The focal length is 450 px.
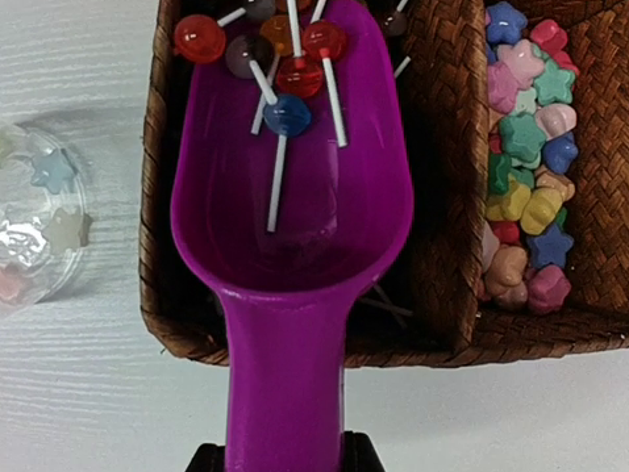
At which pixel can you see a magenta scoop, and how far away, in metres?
(294, 221), 0.126 metres

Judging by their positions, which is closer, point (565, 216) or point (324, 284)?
point (324, 284)

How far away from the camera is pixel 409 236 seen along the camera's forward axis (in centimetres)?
18.1

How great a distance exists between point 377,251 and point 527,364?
0.592 ft

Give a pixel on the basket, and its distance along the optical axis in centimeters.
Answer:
(571, 331), 15.7 centimeters

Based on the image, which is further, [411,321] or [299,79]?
[411,321]

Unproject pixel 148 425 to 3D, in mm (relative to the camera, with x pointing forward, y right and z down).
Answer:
(196, -79, 93)

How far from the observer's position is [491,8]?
0.185m

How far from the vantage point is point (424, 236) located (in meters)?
0.168

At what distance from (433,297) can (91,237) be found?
147 millimetres

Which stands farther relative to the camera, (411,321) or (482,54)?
(411,321)

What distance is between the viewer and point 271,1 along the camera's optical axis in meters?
0.129

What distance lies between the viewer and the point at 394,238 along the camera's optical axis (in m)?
0.094

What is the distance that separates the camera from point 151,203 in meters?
0.114

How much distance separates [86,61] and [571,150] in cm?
23.5

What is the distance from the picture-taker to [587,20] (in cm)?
18.7

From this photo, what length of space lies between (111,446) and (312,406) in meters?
0.172

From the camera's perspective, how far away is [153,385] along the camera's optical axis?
0.641 ft

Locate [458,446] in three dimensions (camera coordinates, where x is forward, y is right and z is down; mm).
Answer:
(223, 81, 115)
